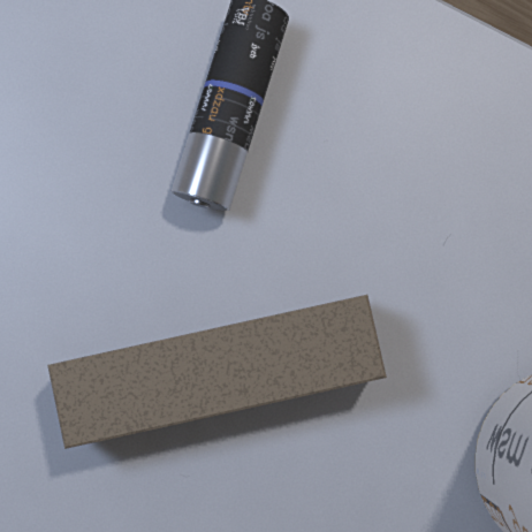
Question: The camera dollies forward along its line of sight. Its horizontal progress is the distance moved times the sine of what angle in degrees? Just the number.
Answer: 4

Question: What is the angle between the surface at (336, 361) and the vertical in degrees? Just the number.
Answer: 90

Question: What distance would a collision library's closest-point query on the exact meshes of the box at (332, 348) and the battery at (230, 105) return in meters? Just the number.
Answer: 0.038

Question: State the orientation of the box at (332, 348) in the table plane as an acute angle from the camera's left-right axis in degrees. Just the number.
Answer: 12

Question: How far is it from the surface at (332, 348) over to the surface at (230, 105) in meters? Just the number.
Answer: 0.086

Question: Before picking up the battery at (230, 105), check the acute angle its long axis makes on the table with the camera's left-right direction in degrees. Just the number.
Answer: 73

